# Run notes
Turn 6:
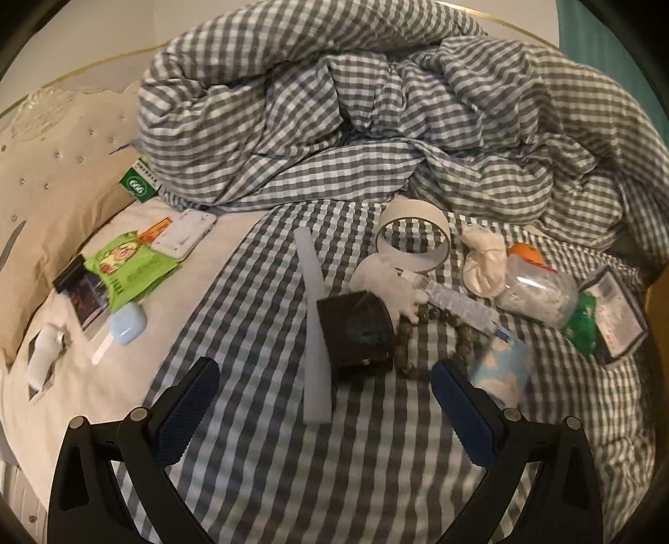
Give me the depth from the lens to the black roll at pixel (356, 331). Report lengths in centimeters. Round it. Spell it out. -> Nineteen centimetres
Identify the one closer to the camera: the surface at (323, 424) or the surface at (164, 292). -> The surface at (323, 424)
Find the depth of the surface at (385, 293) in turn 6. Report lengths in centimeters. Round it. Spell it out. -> Twenty-three centimetres
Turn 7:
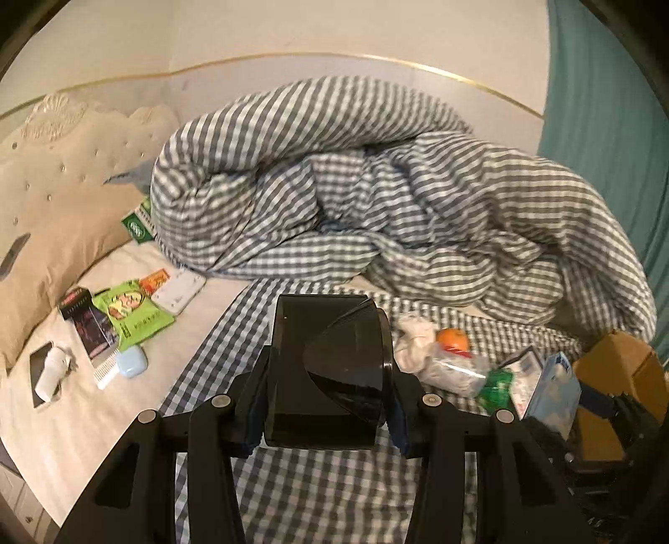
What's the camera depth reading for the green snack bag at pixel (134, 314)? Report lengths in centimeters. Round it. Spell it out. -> Thirty-two centimetres
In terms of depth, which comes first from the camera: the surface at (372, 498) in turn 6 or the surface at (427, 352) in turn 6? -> The surface at (372, 498) in turn 6
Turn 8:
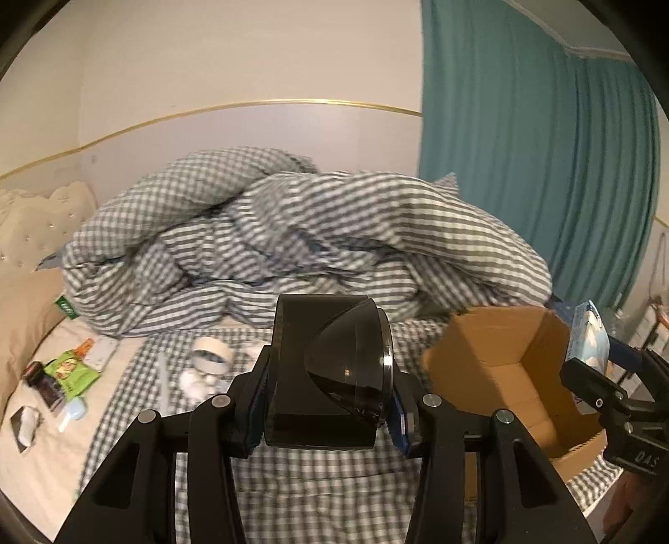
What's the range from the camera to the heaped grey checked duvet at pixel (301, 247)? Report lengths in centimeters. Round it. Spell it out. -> Forty-nine centimetres
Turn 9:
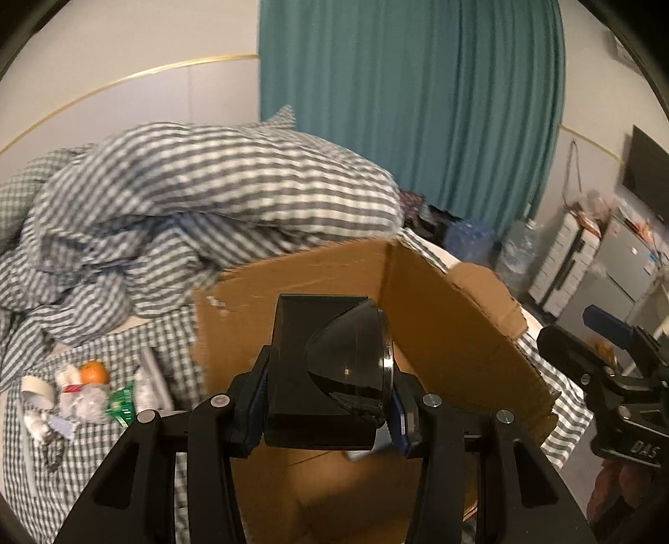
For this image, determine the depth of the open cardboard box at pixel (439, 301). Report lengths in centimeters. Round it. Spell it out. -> Twenty-seven centimetres
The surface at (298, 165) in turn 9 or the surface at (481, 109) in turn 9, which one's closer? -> The surface at (298, 165) in turn 9
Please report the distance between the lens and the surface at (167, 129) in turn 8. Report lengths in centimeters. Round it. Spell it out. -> Ninety-nine centimetres
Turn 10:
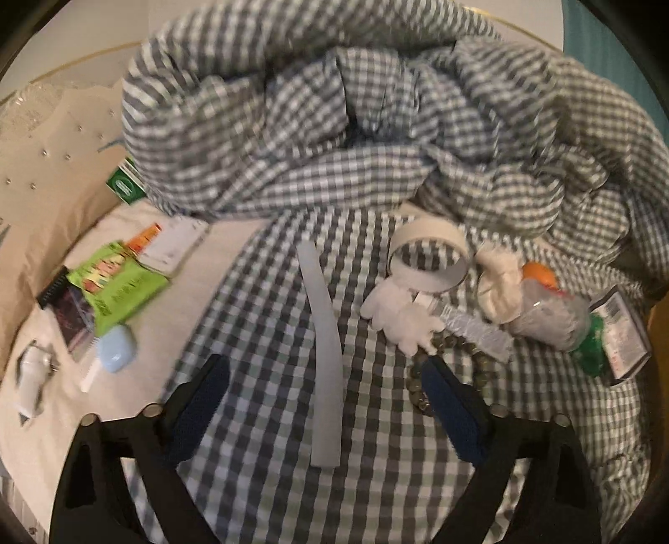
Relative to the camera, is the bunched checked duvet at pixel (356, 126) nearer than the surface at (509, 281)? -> No
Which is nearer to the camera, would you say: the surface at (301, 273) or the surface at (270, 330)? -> The surface at (270, 330)
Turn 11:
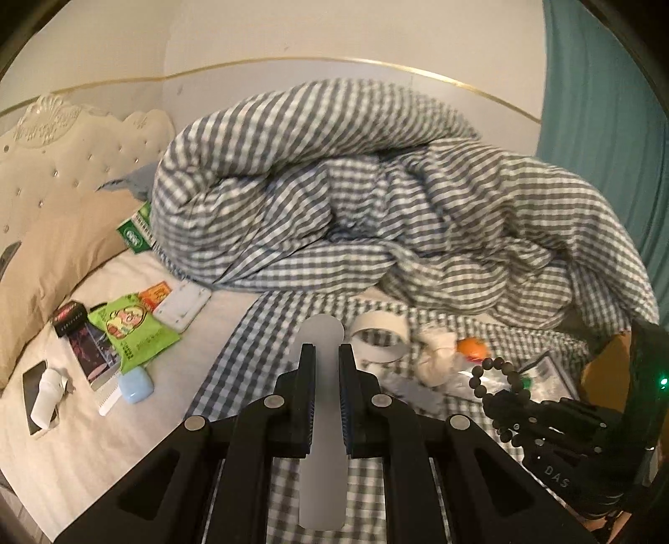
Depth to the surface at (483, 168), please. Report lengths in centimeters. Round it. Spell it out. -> Thirty-two centimetres
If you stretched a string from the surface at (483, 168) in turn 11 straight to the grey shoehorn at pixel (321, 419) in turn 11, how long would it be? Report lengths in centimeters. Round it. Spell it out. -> Forty-two centimetres
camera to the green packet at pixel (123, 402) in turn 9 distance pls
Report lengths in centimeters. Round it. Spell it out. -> Twenty-five centimetres
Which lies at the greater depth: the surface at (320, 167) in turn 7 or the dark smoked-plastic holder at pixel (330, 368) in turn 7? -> The surface at (320, 167) in turn 7
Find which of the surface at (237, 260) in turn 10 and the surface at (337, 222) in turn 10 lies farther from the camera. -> The surface at (337, 222) in turn 10
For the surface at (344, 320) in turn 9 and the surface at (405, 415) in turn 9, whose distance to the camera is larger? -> The surface at (344, 320) in turn 9
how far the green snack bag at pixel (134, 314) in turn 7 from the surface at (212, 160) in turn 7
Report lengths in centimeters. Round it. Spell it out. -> Twenty-six centimetres
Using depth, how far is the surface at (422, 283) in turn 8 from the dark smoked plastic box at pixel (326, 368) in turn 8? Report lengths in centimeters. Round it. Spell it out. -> Forty-seven centimetres
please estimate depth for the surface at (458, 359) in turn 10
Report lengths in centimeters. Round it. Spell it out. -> Twenty centimetres
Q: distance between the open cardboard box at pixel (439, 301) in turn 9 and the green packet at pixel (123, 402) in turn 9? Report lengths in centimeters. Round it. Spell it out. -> Forty-three centimetres
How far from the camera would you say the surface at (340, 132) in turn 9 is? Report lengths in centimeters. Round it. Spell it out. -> One hundred thirty-nine centimetres
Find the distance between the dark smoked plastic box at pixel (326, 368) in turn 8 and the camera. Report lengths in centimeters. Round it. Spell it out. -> Nine centimetres
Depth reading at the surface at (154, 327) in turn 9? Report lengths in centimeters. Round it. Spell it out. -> Thirty-nine centimetres
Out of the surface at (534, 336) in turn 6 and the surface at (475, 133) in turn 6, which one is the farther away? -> The surface at (475, 133) in turn 6
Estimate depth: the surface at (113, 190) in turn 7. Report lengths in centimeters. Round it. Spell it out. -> Fifty-four centimetres
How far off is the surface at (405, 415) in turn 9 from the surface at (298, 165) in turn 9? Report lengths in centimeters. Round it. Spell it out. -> Twenty-nine centimetres
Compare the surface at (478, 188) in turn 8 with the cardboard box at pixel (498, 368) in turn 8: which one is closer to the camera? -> The cardboard box at pixel (498, 368) in turn 8
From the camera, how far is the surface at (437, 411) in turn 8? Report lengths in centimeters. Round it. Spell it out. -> Seven centimetres
